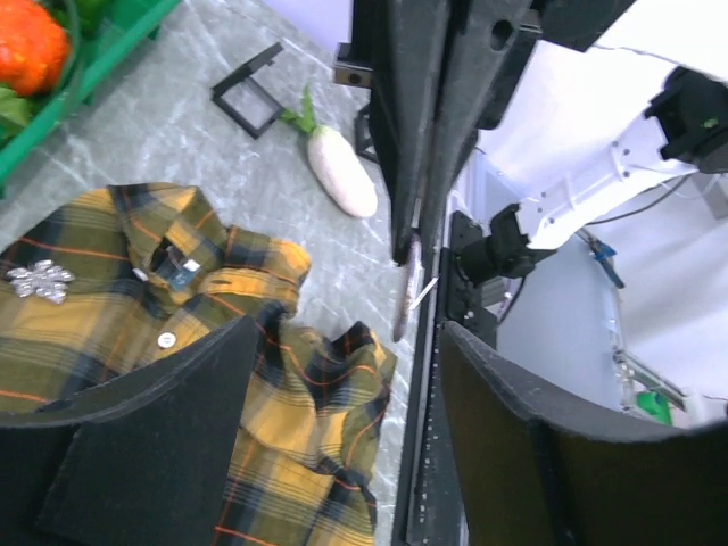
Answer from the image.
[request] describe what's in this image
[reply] A wrist camera view of a robot workspace with a yellow and dark plaid shirt, a sparkly silver brooch, a white vegetable-like item with a green stem and a green basket on a grey table, with another white and black robot arm on the right.
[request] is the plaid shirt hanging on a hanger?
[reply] No, it's lying on the table.
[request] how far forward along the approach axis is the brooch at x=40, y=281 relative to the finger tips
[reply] 5.1 inches.
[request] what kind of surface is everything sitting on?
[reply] a grey, mottled tabletop
